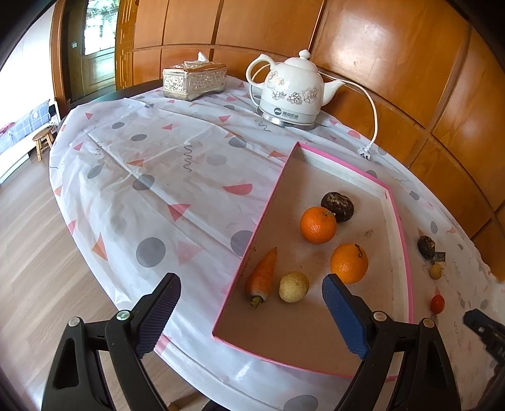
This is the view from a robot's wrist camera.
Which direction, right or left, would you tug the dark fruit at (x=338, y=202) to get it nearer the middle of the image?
left
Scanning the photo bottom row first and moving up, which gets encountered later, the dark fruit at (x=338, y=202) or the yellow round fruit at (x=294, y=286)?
the dark fruit
